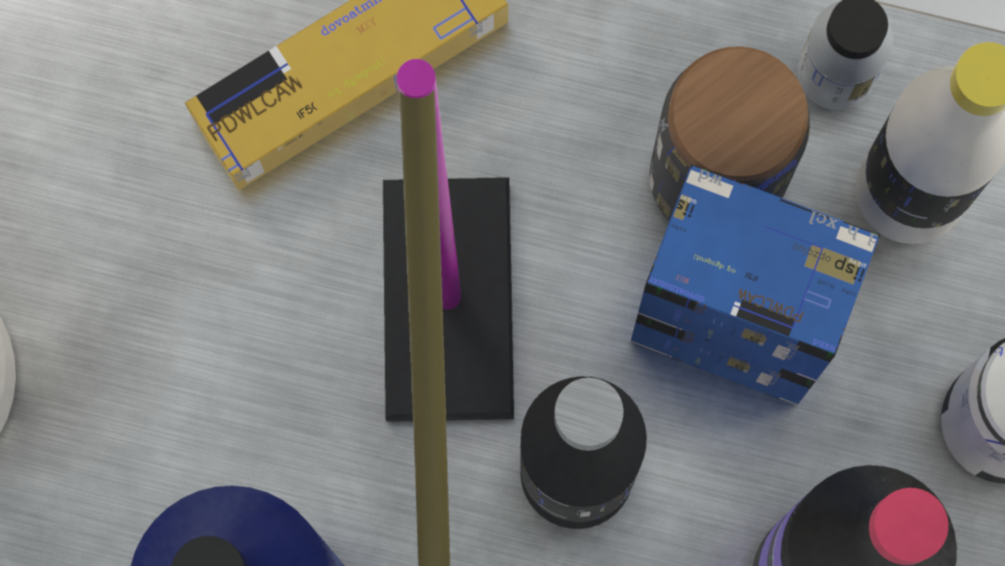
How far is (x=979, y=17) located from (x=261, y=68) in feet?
3.216

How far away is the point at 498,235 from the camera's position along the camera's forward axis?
53.41 inches

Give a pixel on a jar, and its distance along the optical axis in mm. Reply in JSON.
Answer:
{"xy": [730, 124], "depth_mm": 1240}

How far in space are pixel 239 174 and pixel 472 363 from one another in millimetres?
158

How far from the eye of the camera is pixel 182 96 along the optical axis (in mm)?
1387

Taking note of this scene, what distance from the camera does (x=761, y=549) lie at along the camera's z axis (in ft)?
4.286

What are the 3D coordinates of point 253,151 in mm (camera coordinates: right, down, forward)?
(-131, -69, 1346)

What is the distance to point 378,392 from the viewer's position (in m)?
1.356

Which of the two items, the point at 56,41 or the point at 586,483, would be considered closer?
the point at 586,483

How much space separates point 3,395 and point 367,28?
271mm

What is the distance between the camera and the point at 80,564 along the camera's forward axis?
4.397 feet

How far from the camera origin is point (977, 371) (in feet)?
4.146

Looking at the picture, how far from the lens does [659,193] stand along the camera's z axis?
1342mm

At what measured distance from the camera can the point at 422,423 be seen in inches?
39.21

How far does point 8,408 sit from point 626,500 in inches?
12.94

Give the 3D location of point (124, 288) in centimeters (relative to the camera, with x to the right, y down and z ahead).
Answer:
(-20.2, 0.3, 136.8)

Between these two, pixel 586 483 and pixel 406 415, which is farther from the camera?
pixel 406 415
